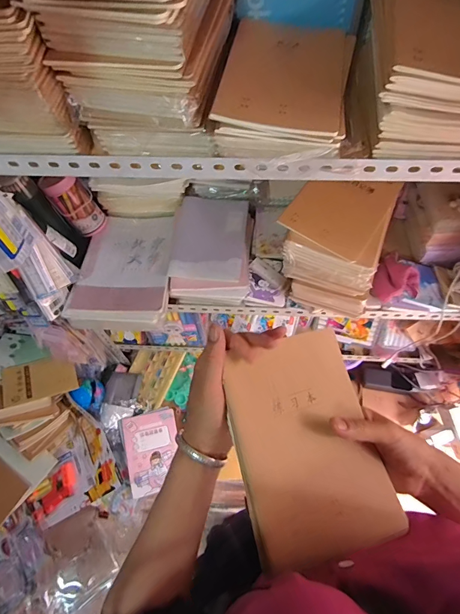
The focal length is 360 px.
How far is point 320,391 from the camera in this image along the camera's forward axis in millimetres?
376

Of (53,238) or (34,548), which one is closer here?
(53,238)

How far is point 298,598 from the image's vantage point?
0.21 m

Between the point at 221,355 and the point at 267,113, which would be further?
the point at 267,113

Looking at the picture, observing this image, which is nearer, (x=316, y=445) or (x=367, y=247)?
(x=316, y=445)

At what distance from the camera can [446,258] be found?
0.76m

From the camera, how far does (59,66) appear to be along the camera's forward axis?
376 millimetres

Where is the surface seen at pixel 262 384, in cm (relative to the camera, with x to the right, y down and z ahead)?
(3.2, 7.7, 35.5)

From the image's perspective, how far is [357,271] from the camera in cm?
56.4

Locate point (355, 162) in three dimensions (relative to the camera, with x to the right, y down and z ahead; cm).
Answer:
(14.4, -16.6, 41.3)

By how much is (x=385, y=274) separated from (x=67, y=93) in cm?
62.4

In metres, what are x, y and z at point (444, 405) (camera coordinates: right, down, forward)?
(0.567, 0.261, 0.952)

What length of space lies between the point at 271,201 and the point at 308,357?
0.53 meters

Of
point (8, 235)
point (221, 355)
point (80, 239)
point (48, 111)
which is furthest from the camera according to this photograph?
point (80, 239)

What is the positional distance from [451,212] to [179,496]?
715mm

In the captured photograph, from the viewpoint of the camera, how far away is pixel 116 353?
3.638 feet

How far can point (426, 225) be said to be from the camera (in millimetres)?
748

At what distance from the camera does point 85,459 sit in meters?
0.99

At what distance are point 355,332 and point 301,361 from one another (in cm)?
65.4

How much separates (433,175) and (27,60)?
1.470 feet

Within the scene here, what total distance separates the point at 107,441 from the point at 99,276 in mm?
518

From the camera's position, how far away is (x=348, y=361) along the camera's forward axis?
103.5 cm

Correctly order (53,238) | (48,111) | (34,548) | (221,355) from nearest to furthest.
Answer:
1. (221,355)
2. (48,111)
3. (53,238)
4. (34,548)
